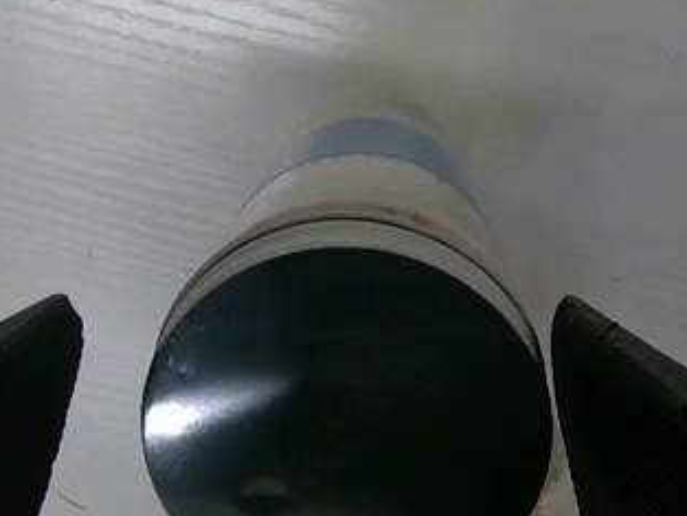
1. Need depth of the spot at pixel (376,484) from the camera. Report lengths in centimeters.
about 11.8cm
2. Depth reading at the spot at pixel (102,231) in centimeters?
about 26.9cm
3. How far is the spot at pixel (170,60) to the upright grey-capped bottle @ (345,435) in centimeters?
about 16.7cm
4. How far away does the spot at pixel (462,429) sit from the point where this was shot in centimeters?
about 11.6cm
